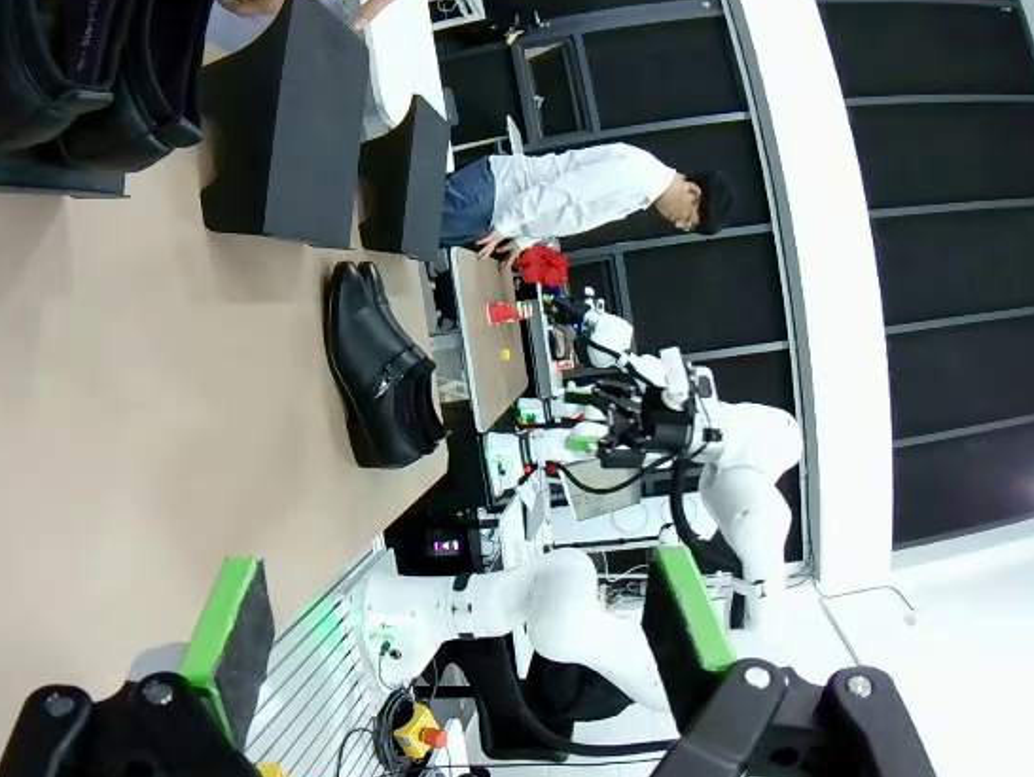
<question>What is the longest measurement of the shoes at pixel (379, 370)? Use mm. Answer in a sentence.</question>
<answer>Based on the photo, the length of the shoes at pixel (379, 370) is estimated at 267 mm.</answer>
